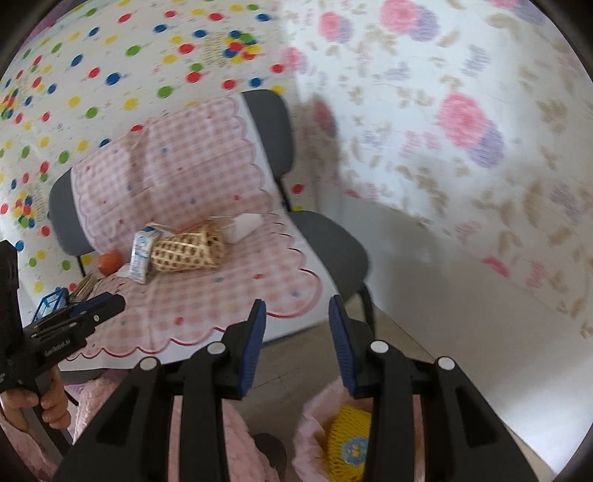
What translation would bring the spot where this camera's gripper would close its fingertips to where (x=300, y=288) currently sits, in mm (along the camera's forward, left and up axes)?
(199, -7, -18)

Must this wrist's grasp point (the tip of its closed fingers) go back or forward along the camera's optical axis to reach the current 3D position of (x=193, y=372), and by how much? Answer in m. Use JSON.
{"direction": "back", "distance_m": 0.067}

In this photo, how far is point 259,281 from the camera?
35.9cm

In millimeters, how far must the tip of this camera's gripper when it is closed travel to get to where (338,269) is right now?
226

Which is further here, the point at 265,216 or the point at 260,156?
the point at 265,216

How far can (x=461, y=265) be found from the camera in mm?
424

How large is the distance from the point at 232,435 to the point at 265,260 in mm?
298

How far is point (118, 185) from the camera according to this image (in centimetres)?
45.2

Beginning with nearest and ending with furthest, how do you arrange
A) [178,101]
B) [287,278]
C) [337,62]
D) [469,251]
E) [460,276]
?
[287,278]
[469,251]
[460,276]
[337,62]
[178,101]

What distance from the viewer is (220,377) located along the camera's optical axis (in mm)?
65

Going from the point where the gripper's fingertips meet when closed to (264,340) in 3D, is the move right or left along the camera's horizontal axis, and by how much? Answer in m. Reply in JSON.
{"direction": "left", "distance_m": 0.043}

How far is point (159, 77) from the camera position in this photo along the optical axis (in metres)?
0.48

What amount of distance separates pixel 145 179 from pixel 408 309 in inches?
34.11

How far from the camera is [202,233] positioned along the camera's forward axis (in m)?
0.36

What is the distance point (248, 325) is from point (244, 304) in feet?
0.79

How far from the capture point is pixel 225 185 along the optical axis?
553mm

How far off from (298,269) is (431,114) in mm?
410

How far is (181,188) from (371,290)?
2.422ft

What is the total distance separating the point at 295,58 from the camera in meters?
0.62

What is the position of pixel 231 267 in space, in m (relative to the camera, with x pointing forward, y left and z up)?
(0.408, 0.118, -0.032)

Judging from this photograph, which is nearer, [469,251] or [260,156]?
[469,251]

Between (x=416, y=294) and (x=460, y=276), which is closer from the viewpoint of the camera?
(x=460, y=276)

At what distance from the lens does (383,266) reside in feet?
2.35

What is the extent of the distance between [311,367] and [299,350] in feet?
0.27

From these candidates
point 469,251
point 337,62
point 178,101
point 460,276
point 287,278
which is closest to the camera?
point 287,278

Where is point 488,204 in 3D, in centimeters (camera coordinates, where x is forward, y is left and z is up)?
(31.1, -36.5, 8.8)

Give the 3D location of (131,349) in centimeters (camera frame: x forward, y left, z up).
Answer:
(27.6, 26.6, -16.0)
